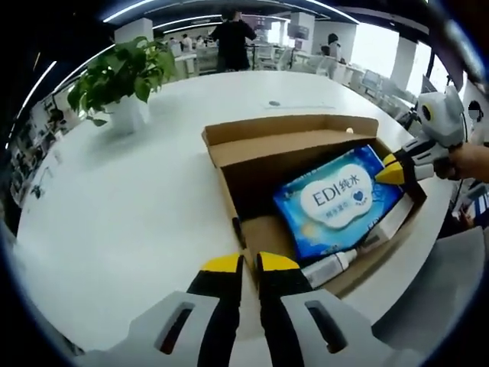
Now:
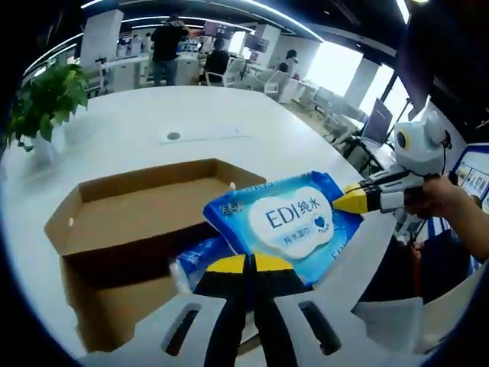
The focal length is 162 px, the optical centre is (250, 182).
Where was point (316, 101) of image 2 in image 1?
[366, 84]
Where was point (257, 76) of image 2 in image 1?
[307, 62]
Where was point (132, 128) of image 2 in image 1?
[229, 99]
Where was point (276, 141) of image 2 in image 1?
[355, 112]
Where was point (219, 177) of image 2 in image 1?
[332, 128]
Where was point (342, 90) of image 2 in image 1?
[388, 71]
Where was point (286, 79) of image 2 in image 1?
[334, 63]
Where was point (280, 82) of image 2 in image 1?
[329, 67]
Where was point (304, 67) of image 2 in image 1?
[347, 51]
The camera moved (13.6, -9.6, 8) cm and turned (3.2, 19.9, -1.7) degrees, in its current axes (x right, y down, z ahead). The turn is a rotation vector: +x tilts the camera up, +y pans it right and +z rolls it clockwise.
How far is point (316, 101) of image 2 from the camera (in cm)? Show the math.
Same point in image 1: (366, 84)
Lens distortion: too large to triangulate
Depth by eye ~ 391.0 cm
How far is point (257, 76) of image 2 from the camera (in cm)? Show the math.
Same point in image 1: (307, 62)
Lens distortion: too large to triangulate
Depth by eye ~ 257.2 cm
